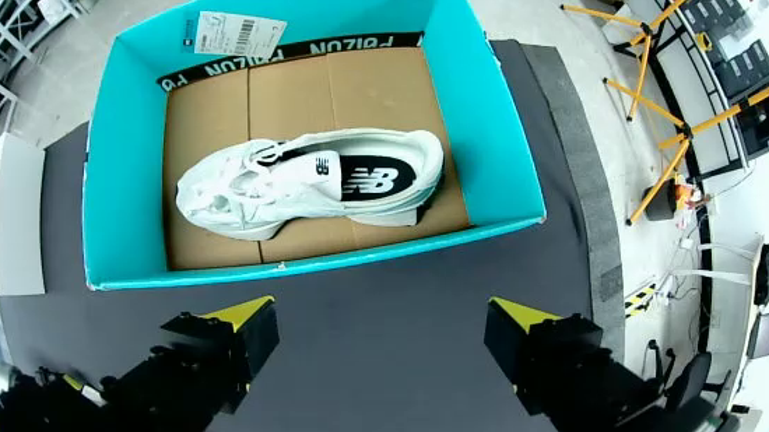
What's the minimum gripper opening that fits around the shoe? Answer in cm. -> 7.6 cm
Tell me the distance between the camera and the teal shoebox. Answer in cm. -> 29.9 cm
